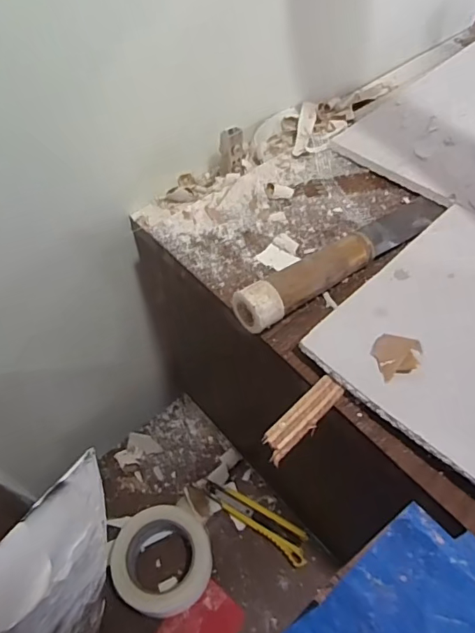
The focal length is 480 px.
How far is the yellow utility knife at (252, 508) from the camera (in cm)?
63.9
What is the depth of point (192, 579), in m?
0.567
